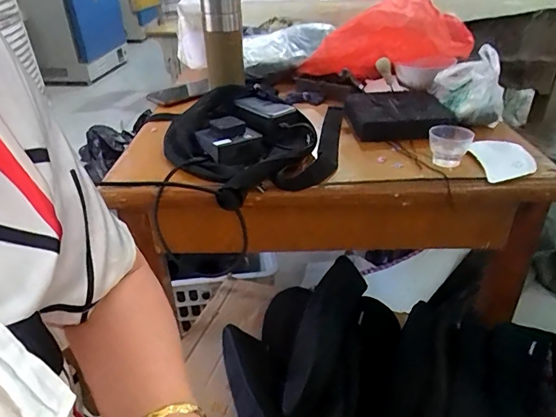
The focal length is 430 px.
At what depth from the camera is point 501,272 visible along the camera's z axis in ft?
3.070

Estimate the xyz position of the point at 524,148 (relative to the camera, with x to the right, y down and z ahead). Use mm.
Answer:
(364, -88, 640)

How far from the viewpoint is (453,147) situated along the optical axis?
0.587m

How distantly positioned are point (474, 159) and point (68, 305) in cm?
53.4

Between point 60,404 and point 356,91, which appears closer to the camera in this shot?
point 60,404

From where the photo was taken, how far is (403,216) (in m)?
0.569

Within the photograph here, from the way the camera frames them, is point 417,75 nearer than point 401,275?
Yes

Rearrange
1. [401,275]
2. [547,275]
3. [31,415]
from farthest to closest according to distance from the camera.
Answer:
[547,275], [401,275], [31,415]

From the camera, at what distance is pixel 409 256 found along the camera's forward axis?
1.094 meters

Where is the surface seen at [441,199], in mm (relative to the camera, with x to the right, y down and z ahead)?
(207, -11, 547)

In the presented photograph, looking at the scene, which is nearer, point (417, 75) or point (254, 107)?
point (254, 107)

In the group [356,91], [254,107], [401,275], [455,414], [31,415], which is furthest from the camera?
[401,275]

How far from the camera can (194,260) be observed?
1.037 m

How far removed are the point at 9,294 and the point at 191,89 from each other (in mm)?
1026

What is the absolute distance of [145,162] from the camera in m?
0.775

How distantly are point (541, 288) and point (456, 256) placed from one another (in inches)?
13.25

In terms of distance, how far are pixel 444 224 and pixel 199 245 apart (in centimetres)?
34.5

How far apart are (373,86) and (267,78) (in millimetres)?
219

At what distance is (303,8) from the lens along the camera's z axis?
115.1cm

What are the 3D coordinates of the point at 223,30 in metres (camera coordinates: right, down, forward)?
(-0.096, -0.314, 0.767)

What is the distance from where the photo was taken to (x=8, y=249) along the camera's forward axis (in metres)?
0.203

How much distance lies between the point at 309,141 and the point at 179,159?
0.195 metres

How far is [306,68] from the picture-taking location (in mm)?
975
